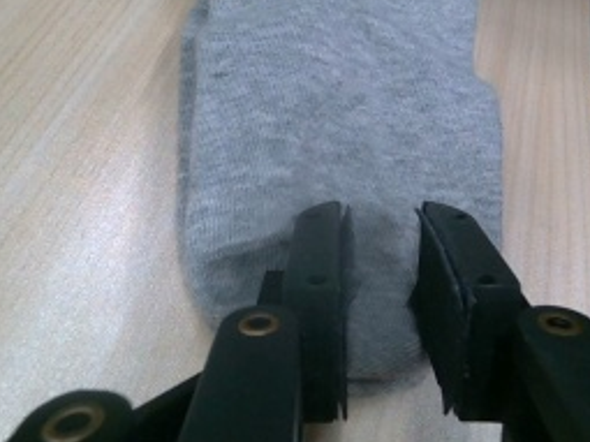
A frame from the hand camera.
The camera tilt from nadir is 27°.
